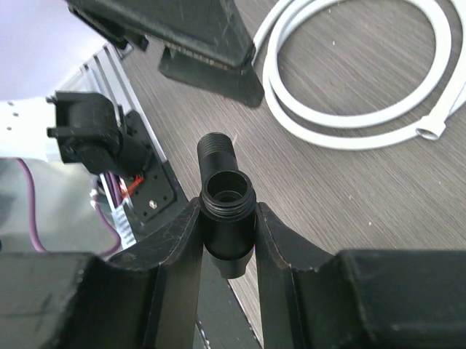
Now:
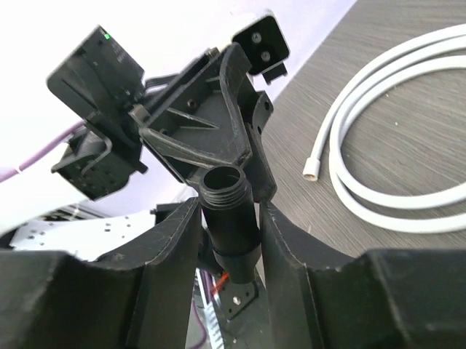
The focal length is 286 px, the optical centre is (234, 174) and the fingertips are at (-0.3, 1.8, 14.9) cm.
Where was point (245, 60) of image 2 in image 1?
out of view
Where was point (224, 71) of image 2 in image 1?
out of view
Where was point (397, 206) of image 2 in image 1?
[322, 122]
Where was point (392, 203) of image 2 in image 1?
[318, 120]
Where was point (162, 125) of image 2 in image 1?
out of view
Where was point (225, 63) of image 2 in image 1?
out of view
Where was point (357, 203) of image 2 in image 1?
[285, 115]
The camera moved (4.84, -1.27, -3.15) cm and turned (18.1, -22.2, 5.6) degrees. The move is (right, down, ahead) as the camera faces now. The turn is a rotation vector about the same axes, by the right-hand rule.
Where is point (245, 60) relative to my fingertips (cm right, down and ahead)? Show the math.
In image 1: out of view, so can't triangulate
Depth ≈ 21.8 cm
Right of the camera = (x − centre x) × depth / focal length = (245 − 234) × 21.8 / 286 = 0.8 cm
Down from the camera = (y − centre y) × depth / focal length = (60 − 174) × 21.8 / 286 = -8.7 cm
From the fingertips = (right, down, depth) − fingertips = (0.8, -8.7, 21.8) − (-0.3, 1.8, 14.9) = (1.1, -10.5, 6.9) cm
Between the fingers? no
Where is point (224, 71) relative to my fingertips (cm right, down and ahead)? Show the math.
In image 1: out of view, so can't triangulate
Depth ≈ 19.0 cm
Right of the camera = (x − centre x) × depth / focal length = (224 − 234) × 19.0 / 286 = -0.7 cm
Down from the camera = (y − centre y) × depth / focal length = (71 − 174) × 19.0 / 286 = -6.8 cm
From the fingertips = (right, down, depth) − fingertips = (-0.7, -6.8, 19.0) − (-0.3, 1.8, 14.9) = (-0.4, -8.6, 4.1) cm
Between the fingers? no
